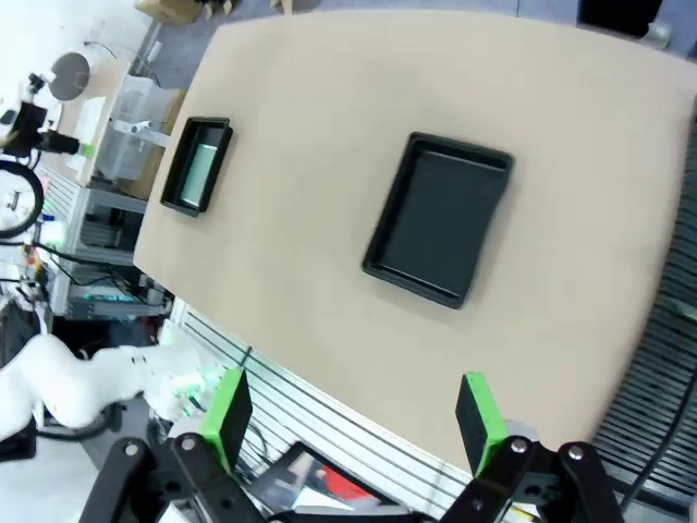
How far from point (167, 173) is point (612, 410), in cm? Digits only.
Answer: 89.8
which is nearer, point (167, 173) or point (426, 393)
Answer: point (426, 393)
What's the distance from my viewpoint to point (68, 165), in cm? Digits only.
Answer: 148.1
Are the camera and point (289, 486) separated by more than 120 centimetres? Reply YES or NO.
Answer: NO.
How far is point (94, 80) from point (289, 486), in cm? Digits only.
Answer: 195.2
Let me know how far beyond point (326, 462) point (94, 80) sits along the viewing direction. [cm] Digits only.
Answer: 79.3
